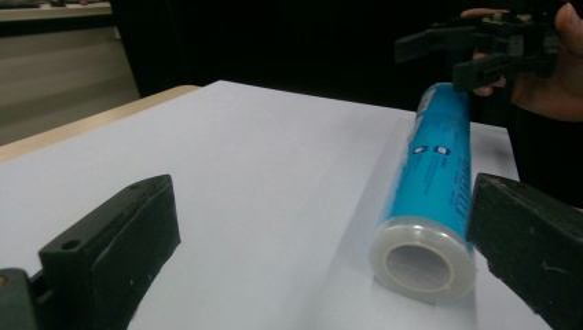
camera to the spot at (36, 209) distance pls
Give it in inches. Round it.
10
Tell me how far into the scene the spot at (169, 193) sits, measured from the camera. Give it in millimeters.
81
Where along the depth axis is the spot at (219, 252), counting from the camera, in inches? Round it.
9
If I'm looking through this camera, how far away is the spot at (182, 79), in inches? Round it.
47
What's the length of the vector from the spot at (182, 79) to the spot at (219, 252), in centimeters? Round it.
114
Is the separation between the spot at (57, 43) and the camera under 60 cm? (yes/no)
no
